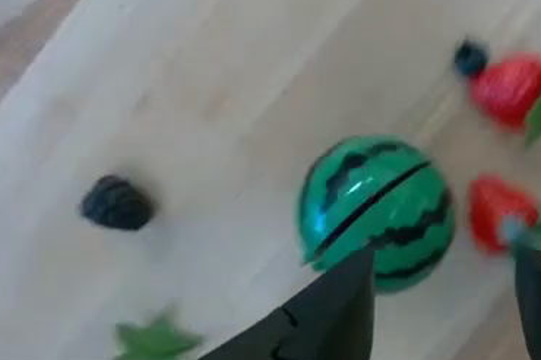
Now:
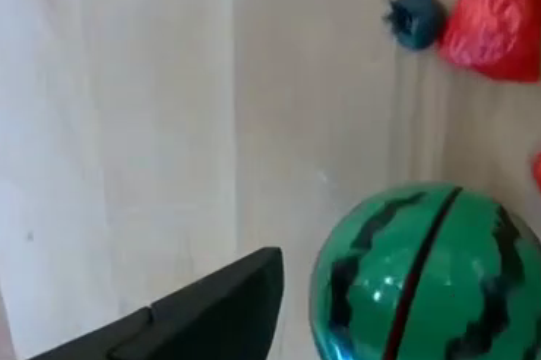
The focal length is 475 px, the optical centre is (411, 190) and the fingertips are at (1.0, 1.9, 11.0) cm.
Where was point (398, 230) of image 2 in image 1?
[391, 159]
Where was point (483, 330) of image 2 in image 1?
[407, 233]
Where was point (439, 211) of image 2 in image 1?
[415, 166]
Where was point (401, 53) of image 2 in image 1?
[446, 72]
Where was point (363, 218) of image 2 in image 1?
[373, 142]
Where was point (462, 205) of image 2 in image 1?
[429, 171]
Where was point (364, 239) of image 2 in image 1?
[374, 151]
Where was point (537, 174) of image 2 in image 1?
[473, 187]
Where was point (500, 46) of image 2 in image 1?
[509, 98]
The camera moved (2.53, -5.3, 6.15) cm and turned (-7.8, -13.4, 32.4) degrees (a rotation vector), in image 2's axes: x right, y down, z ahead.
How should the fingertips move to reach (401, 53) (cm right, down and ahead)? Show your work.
Same point in image 1: (446, 72)
Lens distortion: small
Corrected for the turn = (446, 72) rotated by (7.8, 13.4, -32.4) degrees = (465, -33)
Parallax in y = -33 - 53 = -86 px
Pixels from centre = -33 - 190 = -223 px
Depth = (focal length * move down - pixels from centre * move ahead) / parallax = (475 * (-5.3) - (-223) * 6.15) / (-86) = (-2517.5 - (-1371.45)) / (-86) = -1146.05 / (-86) = 13.3 cm
Right of the camera = (x - centre x) * depth / focal length = (401 - 411) * 13.3 / 475 = -0.3 cm
Down from the camera = (y - centre y) * depth / focal length = (53 - 190) * 13.3 / 475 = -3.8 cm
Offset = (right, down, depth) - fingertips = (-0.3, -3.8, 13.3) - (1.0, 1.9, 11.0) = (-1.3, -5.7, 2.3) cm
Between the fingers? no
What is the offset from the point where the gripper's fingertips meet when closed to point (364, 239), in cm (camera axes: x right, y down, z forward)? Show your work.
Same point in image 1: (374, 151)
Lens distortion: small
Corrected for the turn = (374, 151) rotated by (7.8, 13.4, -32.4) degrees = (446, 83)
Parallax in y = 83 - 239 = -156 px
Pixels from centre = 83 - 190 = -107 px
Depth = (focal length * move down - pixels from centre * move ahead) / parallax = (475 * (-5.3) - (-107) * 6.15) / (-156) = (-2517.5 - (-658.05)) / (-156) = -1859.45 / (-156) = 11.9 cm
Right of the camera = (x - centre x) * depth / focal length = (364 - 411) * 11.9 / 475 = -1.2 cm
Down from the camera = (y - centre y) * depth / focal length = (239 - 190) * 11.9 / 475 = 1.2 cm
Offset = (right, down, depth) - fingertips = (-1.2, 1.2, 11.9) - (1.0, 1.9, 11.0) = (-2.2, -0.7, 0.9) cm
Between the fingers? maybe
